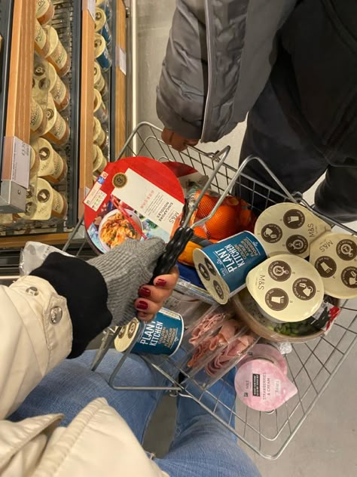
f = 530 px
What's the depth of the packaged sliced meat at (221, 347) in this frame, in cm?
about 76.7 cm
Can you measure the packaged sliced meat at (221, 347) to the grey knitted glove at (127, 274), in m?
about 0.195 m
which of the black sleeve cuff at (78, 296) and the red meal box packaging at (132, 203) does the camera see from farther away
the red meal box packaging
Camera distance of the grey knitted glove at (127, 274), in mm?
about 672 mm
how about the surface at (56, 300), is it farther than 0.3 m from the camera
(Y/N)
Y
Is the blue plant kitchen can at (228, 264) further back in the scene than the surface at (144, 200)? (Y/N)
N
